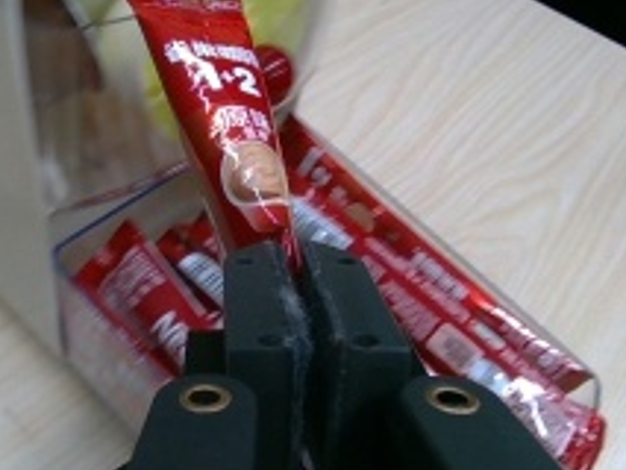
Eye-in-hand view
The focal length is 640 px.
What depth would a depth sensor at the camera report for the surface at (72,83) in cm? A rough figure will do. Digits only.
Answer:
17
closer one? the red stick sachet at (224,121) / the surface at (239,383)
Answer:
surface at (239,383)
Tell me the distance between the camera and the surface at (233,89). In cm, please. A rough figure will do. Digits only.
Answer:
13
